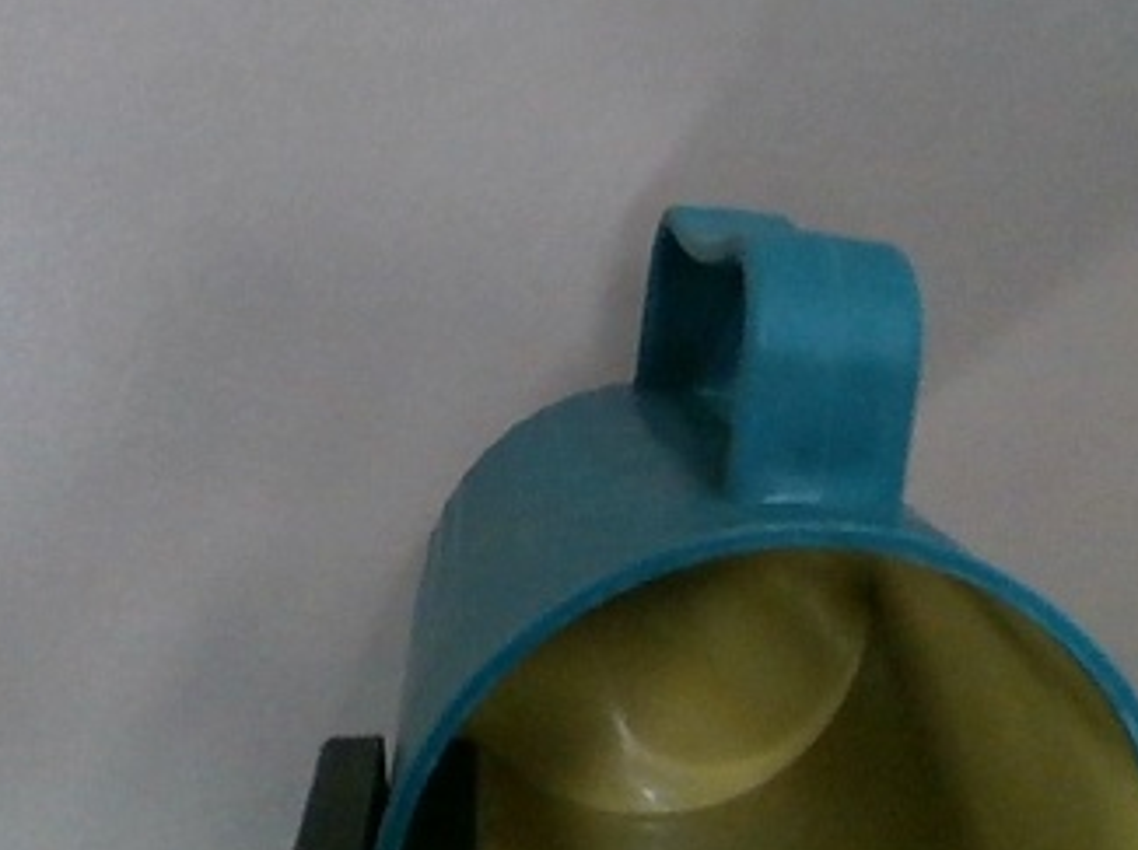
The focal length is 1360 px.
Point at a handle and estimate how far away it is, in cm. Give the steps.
Position in the image: (782, 327)
Edges: (761, 500), (796, 230)
Span in the image = √((796 - 761)² + (500 - 230)²) = 272 px
True span ≈ 2.7 cm
Distance from the camera = focal length · true span / span in the image = 1360 · 2.7 / 272 = 13.5 cm
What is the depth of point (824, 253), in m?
0.132
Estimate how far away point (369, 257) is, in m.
0.284
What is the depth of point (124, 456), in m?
0.297
